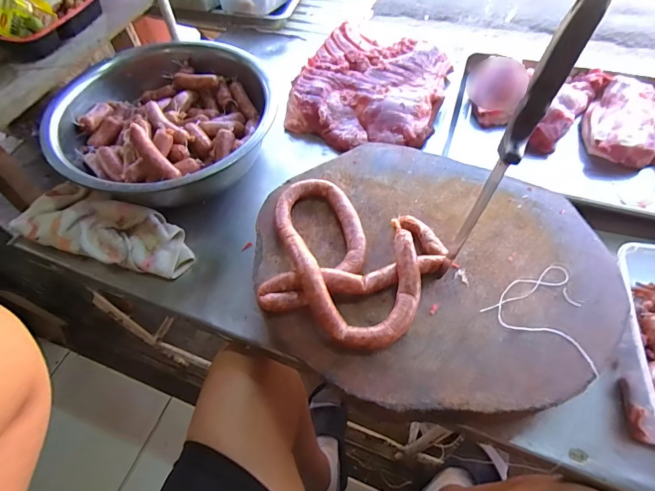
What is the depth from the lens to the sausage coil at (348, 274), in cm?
46.7
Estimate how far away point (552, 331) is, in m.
0.45
